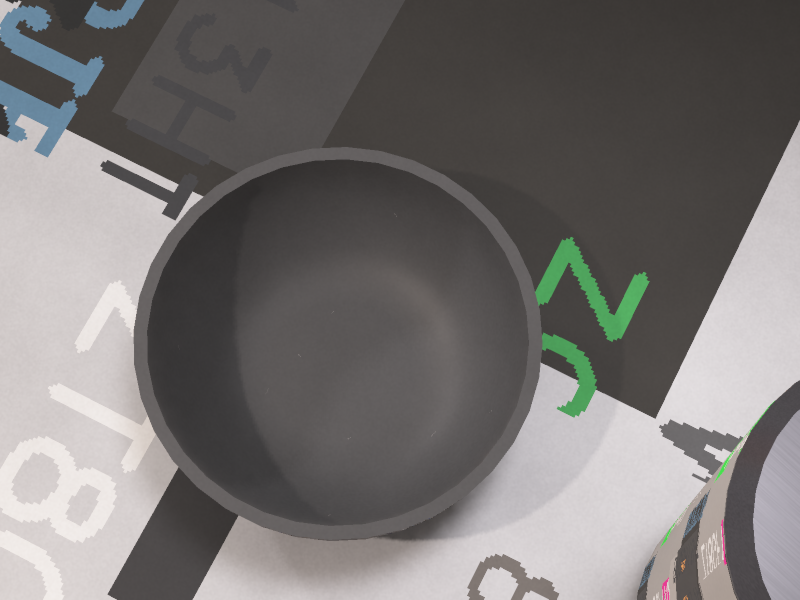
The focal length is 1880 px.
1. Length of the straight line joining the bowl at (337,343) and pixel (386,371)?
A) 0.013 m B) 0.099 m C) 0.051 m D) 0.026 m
A
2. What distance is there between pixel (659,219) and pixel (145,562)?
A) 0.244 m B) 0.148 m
B
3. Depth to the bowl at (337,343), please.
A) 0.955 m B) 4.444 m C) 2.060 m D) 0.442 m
D
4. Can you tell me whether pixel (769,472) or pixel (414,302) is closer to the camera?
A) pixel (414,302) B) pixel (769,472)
B
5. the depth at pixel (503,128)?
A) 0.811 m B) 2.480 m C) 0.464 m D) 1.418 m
C
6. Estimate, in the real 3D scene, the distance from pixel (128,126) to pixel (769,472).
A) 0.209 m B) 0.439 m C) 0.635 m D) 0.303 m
A
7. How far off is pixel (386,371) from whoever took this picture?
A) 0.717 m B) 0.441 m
B
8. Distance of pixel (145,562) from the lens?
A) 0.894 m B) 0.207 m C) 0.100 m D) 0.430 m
D
